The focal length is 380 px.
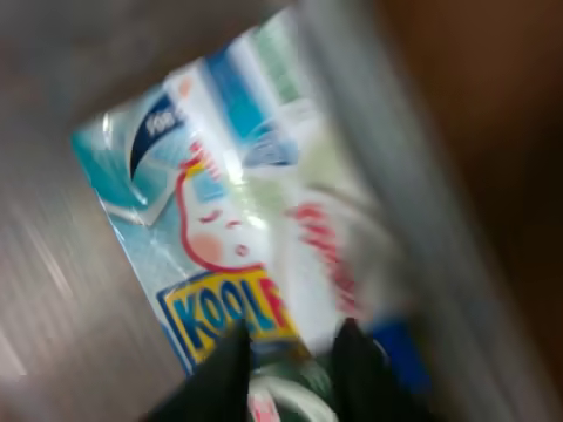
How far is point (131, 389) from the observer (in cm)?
21.4

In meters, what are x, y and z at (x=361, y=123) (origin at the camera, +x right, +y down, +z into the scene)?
(0.042, -0.045, 0.195)

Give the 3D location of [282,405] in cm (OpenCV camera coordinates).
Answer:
(0.0, 7.5, 14.6)

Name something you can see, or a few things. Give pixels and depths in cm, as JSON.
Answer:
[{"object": "blue-and-white packet", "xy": [216, 223], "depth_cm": 17.5}]

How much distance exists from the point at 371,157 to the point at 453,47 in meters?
0.07

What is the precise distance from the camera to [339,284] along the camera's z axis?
14.5 centimetres

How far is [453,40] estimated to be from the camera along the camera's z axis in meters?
0.19

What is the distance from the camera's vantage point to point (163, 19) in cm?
19.5

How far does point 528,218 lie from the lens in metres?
0.20

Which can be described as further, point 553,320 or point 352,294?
point 553,320

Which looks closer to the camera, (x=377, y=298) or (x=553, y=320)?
(x=377, y=298)

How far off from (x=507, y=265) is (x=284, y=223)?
0.447ft

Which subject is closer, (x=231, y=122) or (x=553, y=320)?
(x=231, y=122)

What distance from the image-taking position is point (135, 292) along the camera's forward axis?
0.21 m

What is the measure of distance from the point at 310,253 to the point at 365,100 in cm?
9.4

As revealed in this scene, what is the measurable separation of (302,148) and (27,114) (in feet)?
0.51

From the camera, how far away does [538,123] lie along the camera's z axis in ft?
0.63

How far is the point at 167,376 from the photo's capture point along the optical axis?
21.2cm
